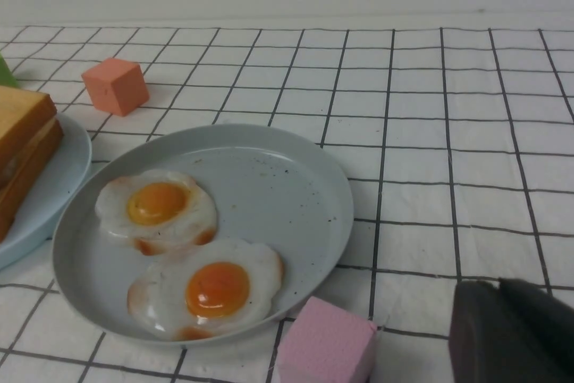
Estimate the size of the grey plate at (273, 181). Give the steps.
Real size ≈ 18.8 cm
Opposite edges: (59, 289), (348, 182)
Apparent size = sqrt((348 - 59)^2 + (289 - 182)^2) = 308 px
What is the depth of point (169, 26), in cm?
55.3
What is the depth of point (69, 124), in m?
0.397
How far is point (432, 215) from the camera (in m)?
0.315
